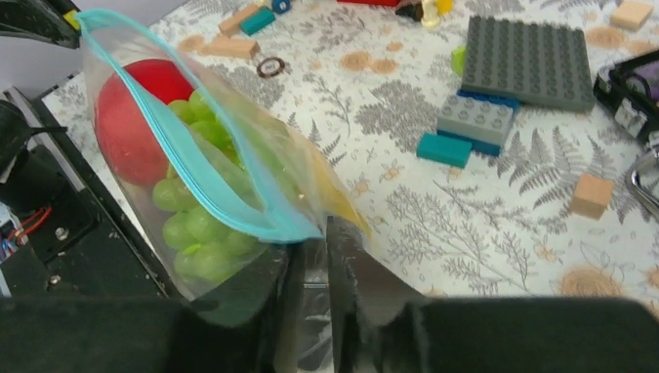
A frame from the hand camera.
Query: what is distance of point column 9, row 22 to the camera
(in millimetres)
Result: 250 millimetres
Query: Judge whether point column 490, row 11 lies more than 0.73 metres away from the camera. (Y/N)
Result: N
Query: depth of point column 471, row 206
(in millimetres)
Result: 395 millimetres
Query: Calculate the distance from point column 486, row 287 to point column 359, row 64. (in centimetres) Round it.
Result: 32 centimetres
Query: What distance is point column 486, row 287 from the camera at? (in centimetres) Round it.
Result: 35 centimetres
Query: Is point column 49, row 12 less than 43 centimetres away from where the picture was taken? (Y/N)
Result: Y
